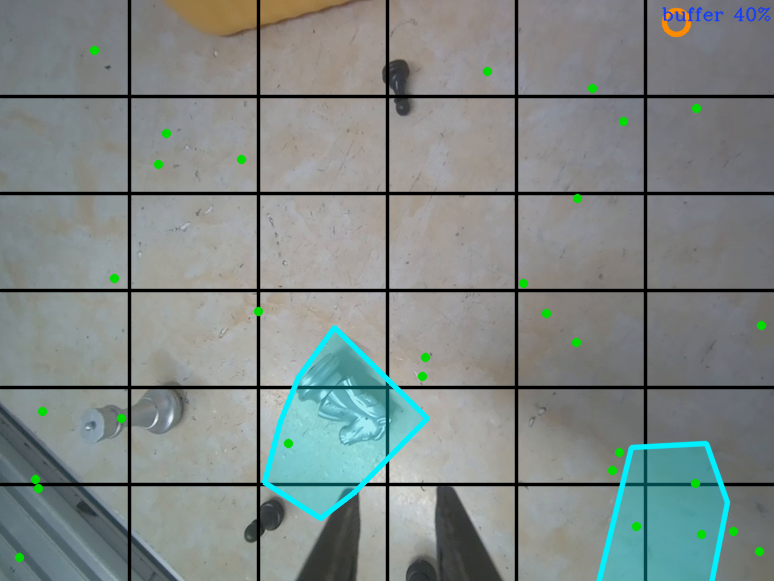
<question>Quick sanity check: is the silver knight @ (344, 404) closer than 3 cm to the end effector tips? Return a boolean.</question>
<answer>False</answer>
